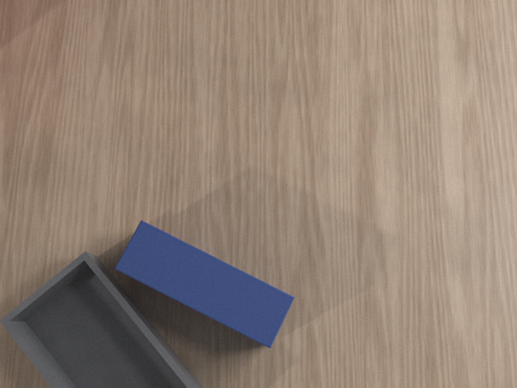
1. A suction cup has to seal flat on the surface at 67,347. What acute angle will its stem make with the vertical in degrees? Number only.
0
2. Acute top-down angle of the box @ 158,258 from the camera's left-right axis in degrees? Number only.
26
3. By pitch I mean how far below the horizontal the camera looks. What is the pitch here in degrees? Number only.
78
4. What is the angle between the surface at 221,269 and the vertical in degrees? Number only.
90
